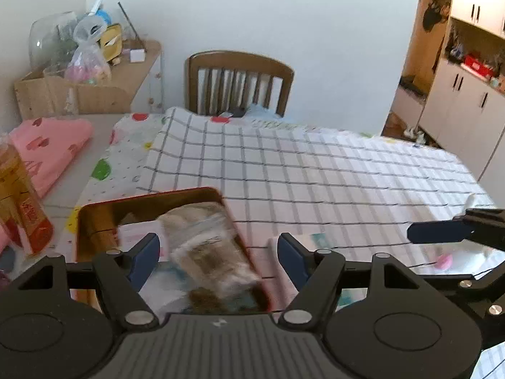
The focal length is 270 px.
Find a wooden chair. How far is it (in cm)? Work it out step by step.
Position in the image: (240, 81)
Opposite edges: (184, 82), (292, 84)
Size in the image = sqrt((292 - 184)^2 + (84 - 82)^2) = 108 px
True size: about 46.8 cm
Depth = focal length * true size / size in the image = 270 * 46.8 / 108 = 117.0 cm
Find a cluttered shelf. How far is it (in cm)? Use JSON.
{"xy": [88, 77], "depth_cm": 63.3}
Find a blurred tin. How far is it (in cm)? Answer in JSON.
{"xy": [149, 196], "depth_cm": 33.1}
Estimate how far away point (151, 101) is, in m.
0.912
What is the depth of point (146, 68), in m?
0.847
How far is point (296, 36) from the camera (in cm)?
110.0
